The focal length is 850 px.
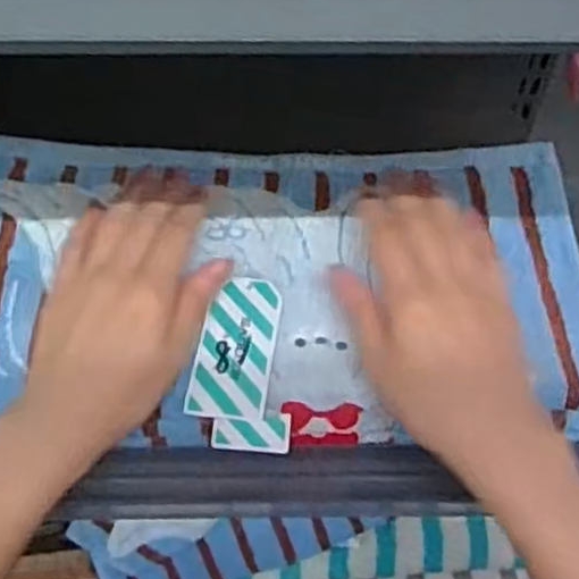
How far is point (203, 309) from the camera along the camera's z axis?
43.2 centimetres

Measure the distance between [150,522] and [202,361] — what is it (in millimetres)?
270

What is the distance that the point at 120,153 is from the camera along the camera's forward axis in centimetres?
52.2

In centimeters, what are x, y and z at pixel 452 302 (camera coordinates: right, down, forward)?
(7.5, 0.6, 39.6)

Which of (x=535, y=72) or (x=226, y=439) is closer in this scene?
(x=226, y=439)

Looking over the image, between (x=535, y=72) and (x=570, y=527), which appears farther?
(x=535, y=72)

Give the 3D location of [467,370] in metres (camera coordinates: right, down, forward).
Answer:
(0.079, 0.036, 0.380)

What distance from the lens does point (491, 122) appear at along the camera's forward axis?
0.666 metres

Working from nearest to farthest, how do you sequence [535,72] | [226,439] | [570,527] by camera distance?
[570,527] < [226,439] < [535,72]

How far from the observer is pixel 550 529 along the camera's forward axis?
0.363 meters

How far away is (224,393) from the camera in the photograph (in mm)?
421

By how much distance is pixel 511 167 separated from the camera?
526 millimetres

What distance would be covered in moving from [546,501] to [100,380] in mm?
203

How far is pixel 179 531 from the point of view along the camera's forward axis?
0.653m

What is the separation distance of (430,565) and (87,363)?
17.83 inches

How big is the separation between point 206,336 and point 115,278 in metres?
0.062

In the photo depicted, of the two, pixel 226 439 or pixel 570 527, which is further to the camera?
pixel 226 439

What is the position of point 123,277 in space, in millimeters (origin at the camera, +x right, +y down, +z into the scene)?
(-79, -6, 404)

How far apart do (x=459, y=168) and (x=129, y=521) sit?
1.180ft

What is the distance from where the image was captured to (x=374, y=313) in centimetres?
40.6

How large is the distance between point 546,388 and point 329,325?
11.6cm

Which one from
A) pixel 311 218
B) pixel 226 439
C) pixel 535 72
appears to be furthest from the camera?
pixel 535 72

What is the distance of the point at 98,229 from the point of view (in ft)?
1.425
